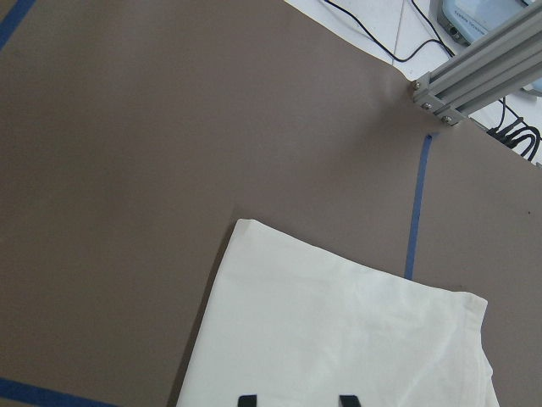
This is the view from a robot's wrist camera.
Relative to the camera, the spot at x=475, y=211 sits at a depth of 469 millimetres.
Between the spot at x=224, y=281 and the spot at x=352, y=161, the one more in the foreground is the spot at x=224, y=281.
The spot at x=508, y=42 lies at roughly 358 millimetres from the camera.
The distance from the camera to the spot at x=252, y=376 is 300 millimetres.
